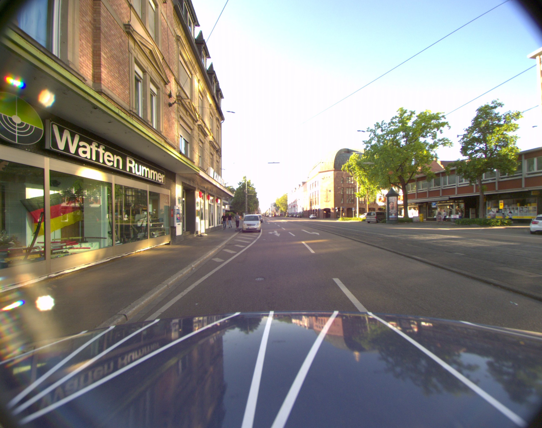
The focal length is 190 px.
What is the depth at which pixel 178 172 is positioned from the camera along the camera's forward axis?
900 centimetres

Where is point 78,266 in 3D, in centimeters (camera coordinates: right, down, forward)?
(-476, 125, 468)

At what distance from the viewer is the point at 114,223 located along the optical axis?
690cm

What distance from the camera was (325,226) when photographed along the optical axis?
71.4 feet

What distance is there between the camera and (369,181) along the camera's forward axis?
130ft

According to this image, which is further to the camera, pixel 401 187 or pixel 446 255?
pixel 401 187

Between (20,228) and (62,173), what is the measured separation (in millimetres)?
1584

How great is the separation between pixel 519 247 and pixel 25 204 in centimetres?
1683

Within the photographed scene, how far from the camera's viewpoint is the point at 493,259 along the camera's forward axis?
6138 millimetres

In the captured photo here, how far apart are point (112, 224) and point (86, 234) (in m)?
1.41

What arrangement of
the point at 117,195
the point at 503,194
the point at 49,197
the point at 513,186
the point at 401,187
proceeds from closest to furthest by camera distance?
the point at 49,197, the point at 117,195, the point at 513,186, the point at 503,194, the point at 401,187

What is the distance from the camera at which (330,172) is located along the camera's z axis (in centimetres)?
6318

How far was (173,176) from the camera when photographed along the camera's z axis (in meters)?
9.70

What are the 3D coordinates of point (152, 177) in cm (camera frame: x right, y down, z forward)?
(-476, -152, 755)

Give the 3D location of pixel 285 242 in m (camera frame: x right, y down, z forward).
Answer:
(0.74, 1.53, 10.91)

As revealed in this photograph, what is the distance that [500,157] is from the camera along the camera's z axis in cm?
1958

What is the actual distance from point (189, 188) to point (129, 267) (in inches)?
274

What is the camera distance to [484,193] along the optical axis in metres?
24.5

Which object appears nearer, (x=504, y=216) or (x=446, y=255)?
(x=446, y=255)

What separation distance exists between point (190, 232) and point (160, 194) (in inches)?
193

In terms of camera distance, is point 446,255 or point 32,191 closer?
point 32,191

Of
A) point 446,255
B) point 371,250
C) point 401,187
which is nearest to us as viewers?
point 446,255

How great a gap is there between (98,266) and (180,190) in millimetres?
6178
